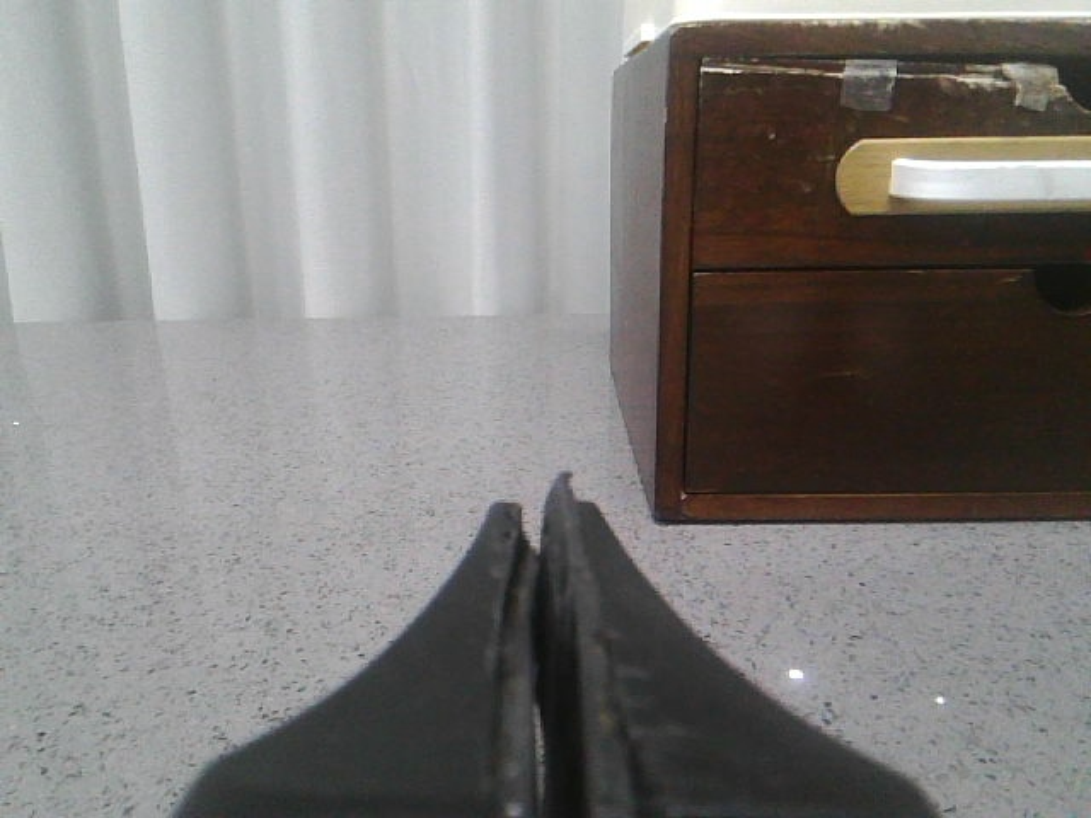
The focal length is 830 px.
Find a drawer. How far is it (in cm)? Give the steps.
Position in the image: (842, 382)
Opposite edges: (886, 269), (888, 492)
Span in pixels = √((888 - 886)² + (492 - 269)²) = 223 px
Real span ≈ 9.9 cm
Distance from the camera = focal length × real span / span in pixels = 830 × 9.9 / 223 = 36.8 cm
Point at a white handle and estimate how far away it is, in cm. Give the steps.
Position in the image: (926, 179)
Opposite edges: (989, 160), (989, 201)
Span in pixels = 201 - 160 = 41 px
Real span ≈ 1.4 cm
Distance from the camera = focal length × real span / span in pixels = 830 × 1.4 / 41 = 28.3 cm
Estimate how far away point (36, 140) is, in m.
0.74
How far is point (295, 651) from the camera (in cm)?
28.9
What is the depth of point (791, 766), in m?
0.06
